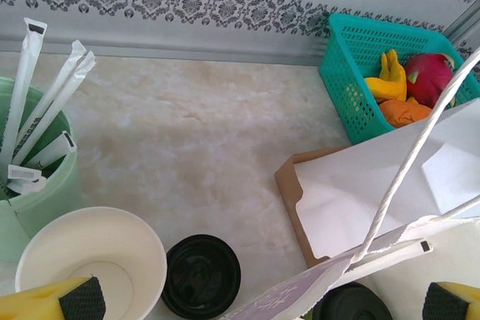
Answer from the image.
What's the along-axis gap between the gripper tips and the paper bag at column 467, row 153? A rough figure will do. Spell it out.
twenty-six centimetres
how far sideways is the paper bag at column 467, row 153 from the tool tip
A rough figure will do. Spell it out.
right by twenty-two centimetres
